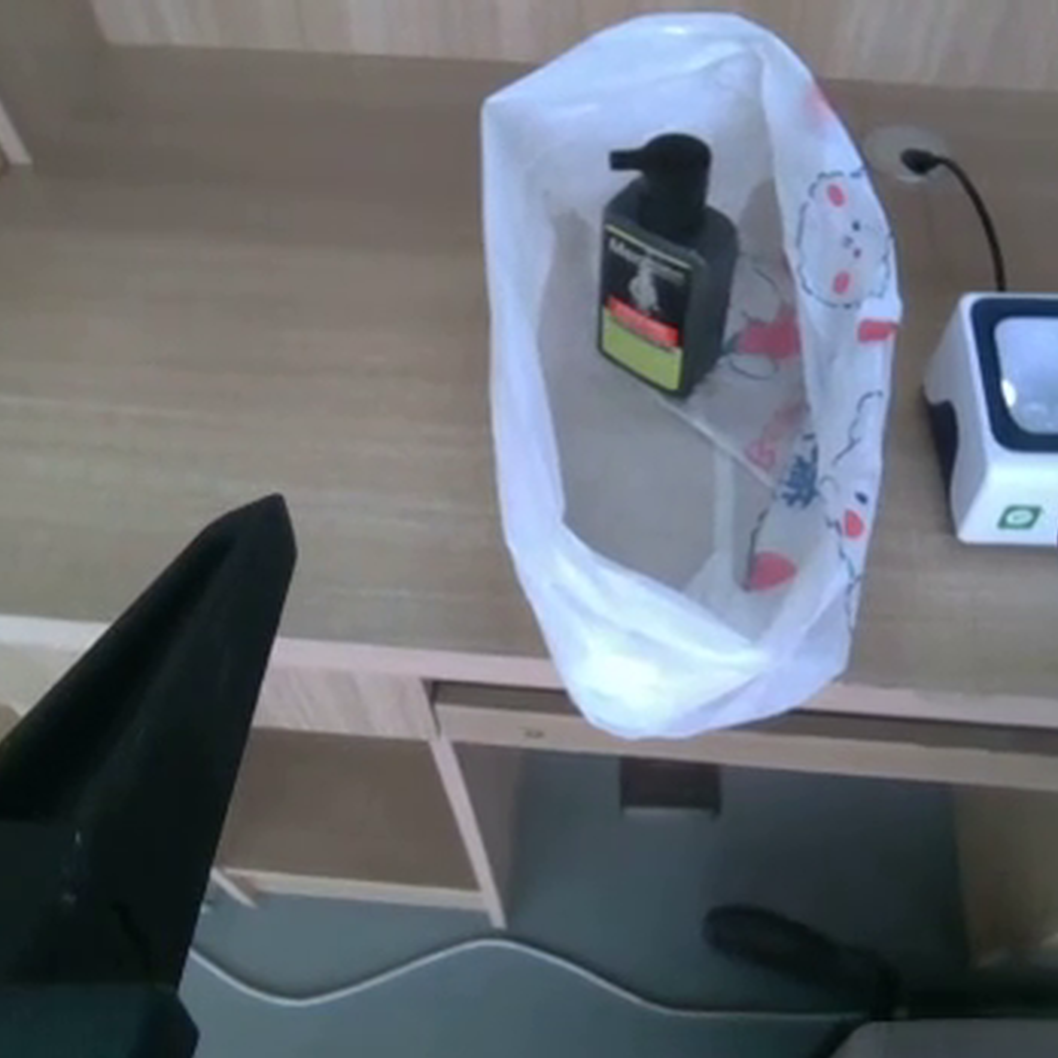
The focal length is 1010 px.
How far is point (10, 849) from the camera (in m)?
0.078
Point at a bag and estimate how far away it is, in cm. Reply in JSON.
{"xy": [673, 609], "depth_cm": 35.2}
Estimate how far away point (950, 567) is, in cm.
46.8
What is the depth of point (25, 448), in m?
0.499
